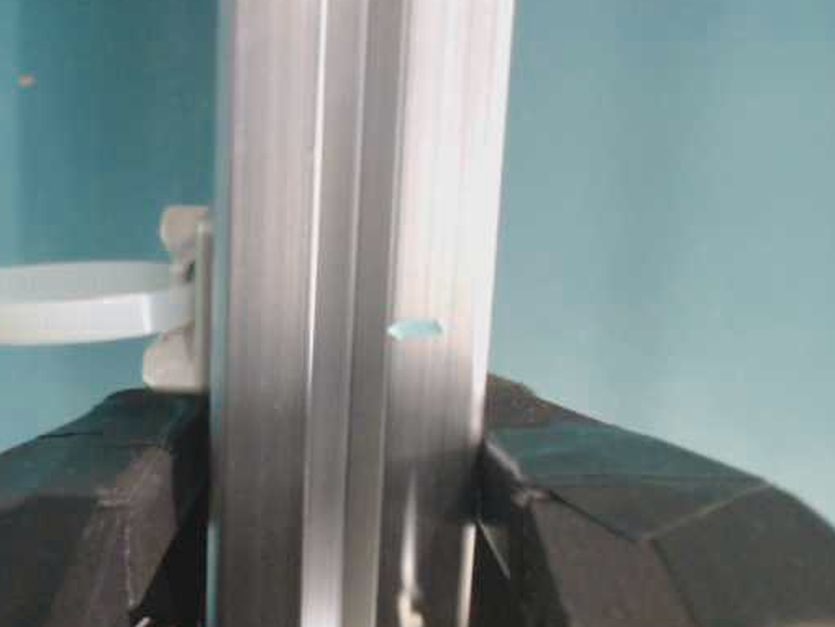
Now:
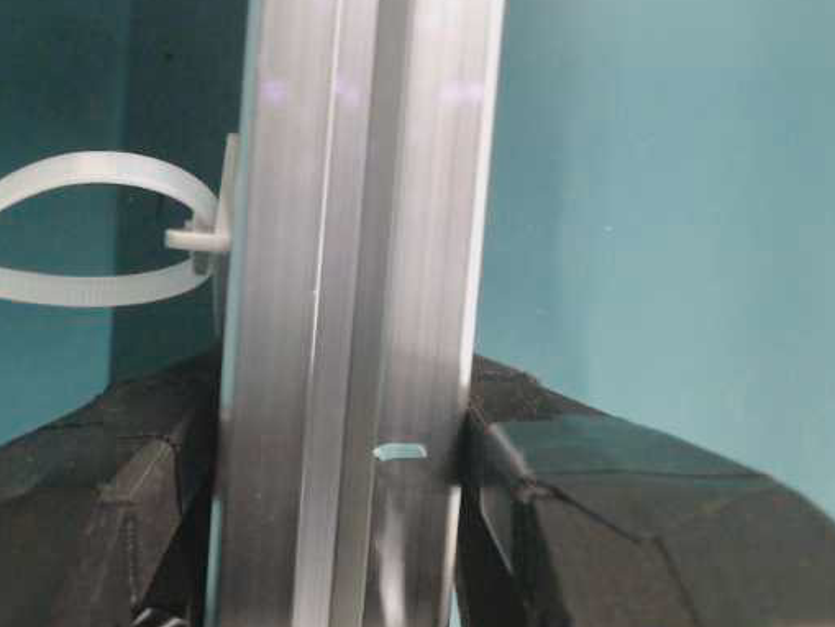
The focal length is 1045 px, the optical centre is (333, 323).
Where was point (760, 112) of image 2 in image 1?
[600, 119]
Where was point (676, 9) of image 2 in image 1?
[544, 56]
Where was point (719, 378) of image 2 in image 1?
[581, 289]
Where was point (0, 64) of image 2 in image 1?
[122, 108]
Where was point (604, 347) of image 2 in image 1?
[506, 271]
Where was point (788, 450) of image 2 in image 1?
[628, 334]
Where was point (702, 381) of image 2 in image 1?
[570, 291]
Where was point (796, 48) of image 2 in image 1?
[622, 77]
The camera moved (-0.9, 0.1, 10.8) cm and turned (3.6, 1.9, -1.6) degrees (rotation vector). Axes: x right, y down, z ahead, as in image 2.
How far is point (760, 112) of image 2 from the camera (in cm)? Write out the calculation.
Match in image 1: (600, 119)
Lens distortion: small
With the camera's turn undone = (600, 119) rotated by (-3.6, -1.9, 1.6) degrees = (565, 195)
Parallax in x = 565 - 760 = -195 px
Pixels from centre = 565 - 333 = 232 px
Depth = (focal length · move right - pixels from centre · move ahead) / parallax = (1045 · (-0.9) - 232 · 10.8) / (-195) = (-940.5 - 2505.6) / (-195) = -3446.1 / (-195) = 17.7 cm
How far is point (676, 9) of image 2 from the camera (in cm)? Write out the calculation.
Match in image 1: (544, 56)
Lens distortion: small
With the camera's turn undone = (544, 56) rotated by (-3.6, -1.9, 1.6) degrees = (512, 132)
Parallax in x = 512 - 676 = -164 px
Pixels from centre = 512 - 333 = 179 px
Depth = (focal length · move right - pixels from centre · move ahead) / parallax = (1045 · (-0.9) - 179 · 10.8) / (-164) = (-940.5 - 1933.2) / (-164) = -2873.7 / (-164) = 17.5 cm
